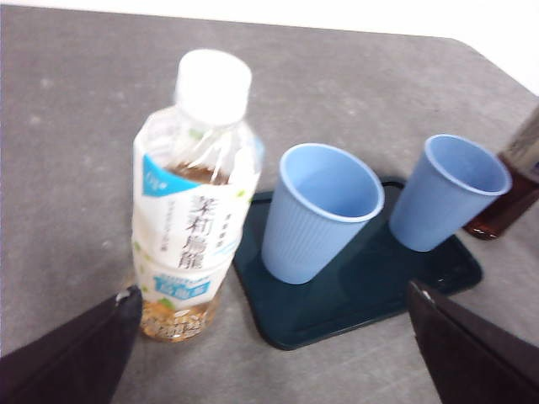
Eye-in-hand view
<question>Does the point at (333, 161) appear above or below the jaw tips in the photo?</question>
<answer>Above.</answer>
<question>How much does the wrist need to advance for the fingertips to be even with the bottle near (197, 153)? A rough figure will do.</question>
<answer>63 millimetres.</answer>
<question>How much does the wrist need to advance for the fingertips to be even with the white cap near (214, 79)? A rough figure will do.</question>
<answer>61 millimetres.</answer>
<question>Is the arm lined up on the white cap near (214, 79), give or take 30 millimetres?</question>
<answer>No.</answer>
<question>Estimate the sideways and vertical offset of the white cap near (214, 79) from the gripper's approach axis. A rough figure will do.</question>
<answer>Left 26 millimetres, up 63 millimetres.</answer>
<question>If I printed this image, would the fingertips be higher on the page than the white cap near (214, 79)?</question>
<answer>No.</answer>
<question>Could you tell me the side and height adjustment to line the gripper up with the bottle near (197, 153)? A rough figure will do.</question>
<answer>Left 36 millimetres, up 32 millimetres.</answer>
